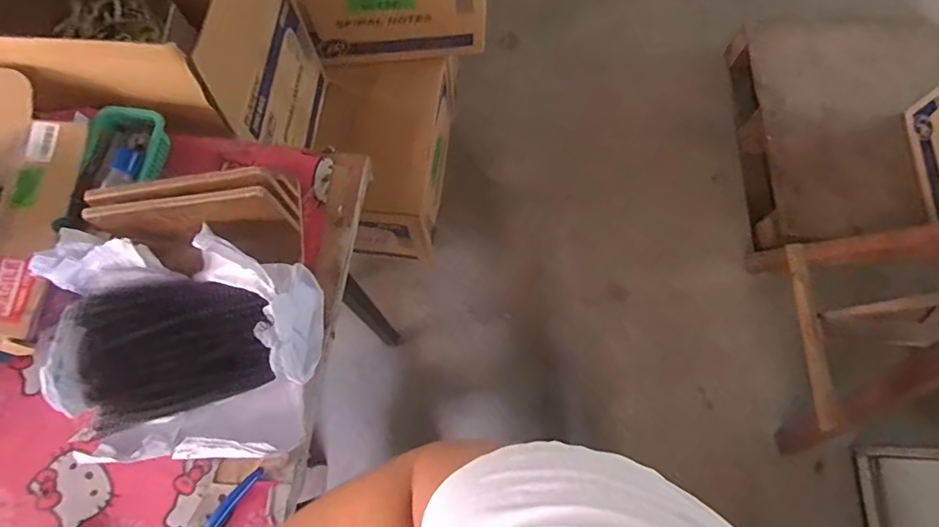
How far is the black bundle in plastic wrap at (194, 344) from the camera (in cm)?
53.5
